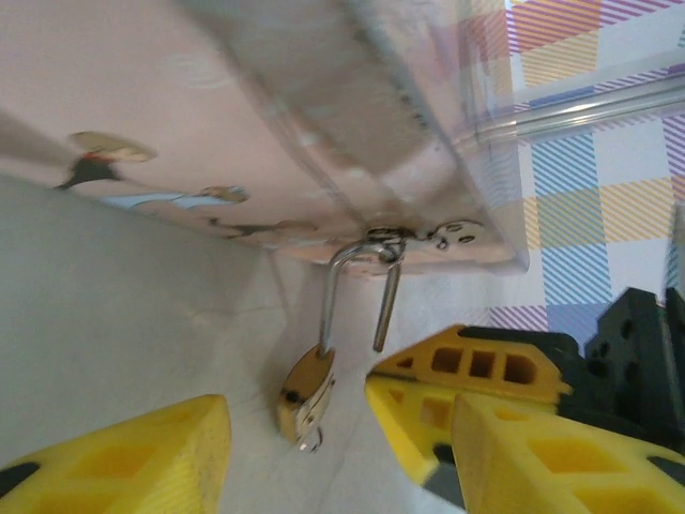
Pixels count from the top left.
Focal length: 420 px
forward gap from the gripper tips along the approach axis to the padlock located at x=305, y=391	45 mm.
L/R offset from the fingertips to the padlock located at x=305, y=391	Left 12 mm.
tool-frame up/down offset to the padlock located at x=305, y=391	Down 35 mm.
